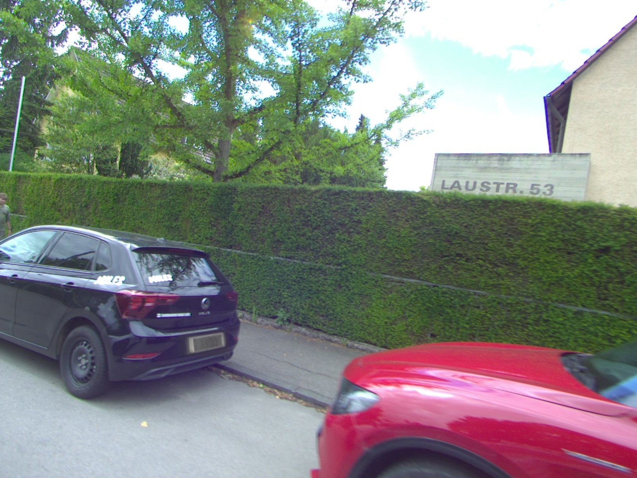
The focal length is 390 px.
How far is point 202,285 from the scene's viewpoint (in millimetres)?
3741

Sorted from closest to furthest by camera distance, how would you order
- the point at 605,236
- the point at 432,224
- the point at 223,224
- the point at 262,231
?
the point at 605,236, the point at 432,224, the point at 262,231, the point at 223,224

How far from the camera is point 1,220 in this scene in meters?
9.49

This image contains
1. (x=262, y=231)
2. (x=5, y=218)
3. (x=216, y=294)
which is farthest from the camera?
(x=5, y=218)

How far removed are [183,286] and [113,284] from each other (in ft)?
1.94

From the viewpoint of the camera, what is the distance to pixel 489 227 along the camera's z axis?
205 inches

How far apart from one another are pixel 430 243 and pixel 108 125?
6572mm

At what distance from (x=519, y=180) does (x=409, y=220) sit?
6.26m

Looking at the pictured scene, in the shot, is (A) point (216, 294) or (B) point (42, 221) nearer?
(A) point (216, 294)

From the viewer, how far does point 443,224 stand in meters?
5.49

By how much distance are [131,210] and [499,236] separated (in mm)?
7546

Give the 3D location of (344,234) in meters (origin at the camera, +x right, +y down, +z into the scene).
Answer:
(0.40, -0.07, 6.18)

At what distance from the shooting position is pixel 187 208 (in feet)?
25.9

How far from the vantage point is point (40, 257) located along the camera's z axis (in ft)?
12.8

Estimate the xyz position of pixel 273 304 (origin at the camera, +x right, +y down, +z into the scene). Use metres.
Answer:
(-0.80, 1.11, 6.85)

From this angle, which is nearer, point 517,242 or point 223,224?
point 517,242

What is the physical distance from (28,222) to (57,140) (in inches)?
201

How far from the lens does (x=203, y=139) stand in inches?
308

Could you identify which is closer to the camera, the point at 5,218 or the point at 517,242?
the point at 517,242

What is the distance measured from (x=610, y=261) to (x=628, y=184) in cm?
679

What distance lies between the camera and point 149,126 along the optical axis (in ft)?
24.4

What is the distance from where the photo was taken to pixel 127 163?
1676 centimetres

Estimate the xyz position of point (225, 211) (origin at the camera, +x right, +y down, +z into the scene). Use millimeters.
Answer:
(-1778, -503, 7401)
